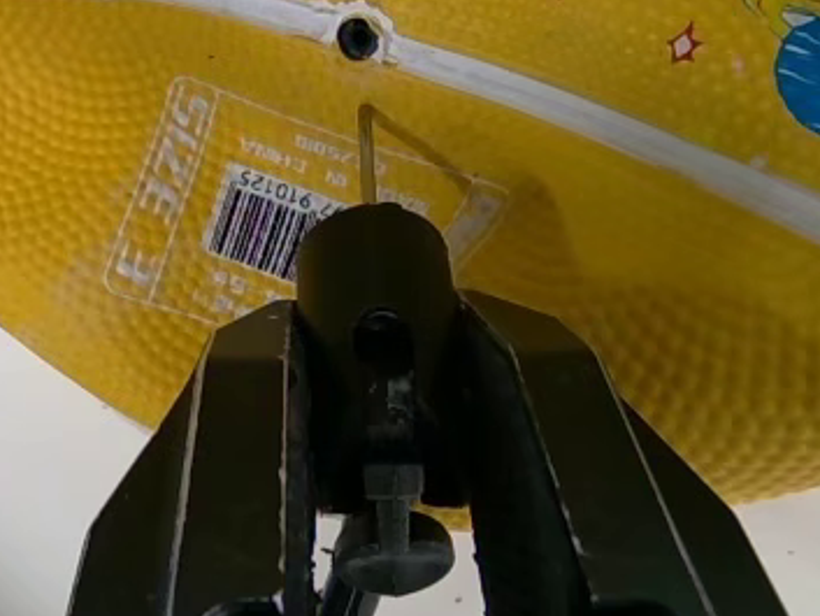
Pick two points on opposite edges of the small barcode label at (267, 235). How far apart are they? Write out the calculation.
Actual span: about 1.3 cm
Edge pixels: (255, 270), (286, 182)
Apparent span = sqrt((286 - 255)^2 + (270 - 182)^2) = 93 px
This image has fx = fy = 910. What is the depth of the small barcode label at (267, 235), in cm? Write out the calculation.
Depth = focal length * actual span / apparent span = 910 * 1.3 / 93 = 12.7 cm
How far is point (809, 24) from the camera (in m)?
0.087
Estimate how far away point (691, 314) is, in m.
0.101
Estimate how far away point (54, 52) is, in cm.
12.4
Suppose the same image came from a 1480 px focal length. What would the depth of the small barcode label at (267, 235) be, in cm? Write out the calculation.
Depth = focal length * actual span / apparent span = 1480 * 1.3 / 93 = 20.7 cm
